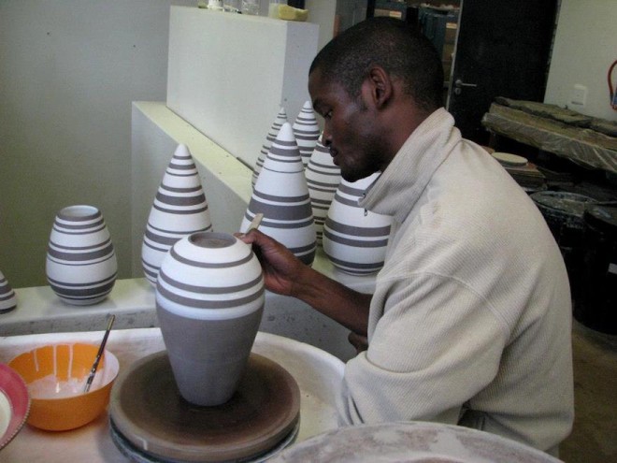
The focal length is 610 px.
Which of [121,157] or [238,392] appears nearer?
[238,392]

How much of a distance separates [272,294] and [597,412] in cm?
180

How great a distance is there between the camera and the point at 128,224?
3.90 metres

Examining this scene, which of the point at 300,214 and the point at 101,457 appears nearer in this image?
the point at 101,457

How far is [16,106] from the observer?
11.4ft

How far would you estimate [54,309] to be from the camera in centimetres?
132

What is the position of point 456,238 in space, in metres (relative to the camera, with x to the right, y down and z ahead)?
(0.20, 0.01, 0.84)

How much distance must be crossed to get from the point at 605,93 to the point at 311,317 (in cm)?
345

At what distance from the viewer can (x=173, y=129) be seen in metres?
2.87

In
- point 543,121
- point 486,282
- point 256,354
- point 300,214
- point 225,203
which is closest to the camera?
point 486,282

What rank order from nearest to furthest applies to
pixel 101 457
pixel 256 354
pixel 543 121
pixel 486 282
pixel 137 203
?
1. pixel 486 282
2. pixel 101 457
3. pixel 256 354
4. pixel 137 203
5. pixel 543 121

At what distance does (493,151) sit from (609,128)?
0.74m

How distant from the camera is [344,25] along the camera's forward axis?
4430 millimetres

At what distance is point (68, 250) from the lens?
128 centimetres

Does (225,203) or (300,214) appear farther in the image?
(225,203)

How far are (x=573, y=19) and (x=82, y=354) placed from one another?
14.5 feet

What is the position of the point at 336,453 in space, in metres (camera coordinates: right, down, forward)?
(0.02, 0.18, 0.50)

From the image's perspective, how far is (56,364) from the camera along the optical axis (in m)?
1.13

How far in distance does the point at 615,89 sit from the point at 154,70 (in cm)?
292

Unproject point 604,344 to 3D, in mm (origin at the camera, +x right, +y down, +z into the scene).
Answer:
(1481, 566, 3066)

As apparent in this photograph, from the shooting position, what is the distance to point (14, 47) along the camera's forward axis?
11.1ft

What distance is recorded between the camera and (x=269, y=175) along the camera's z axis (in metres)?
1.45

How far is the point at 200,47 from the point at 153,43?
3.25 feet
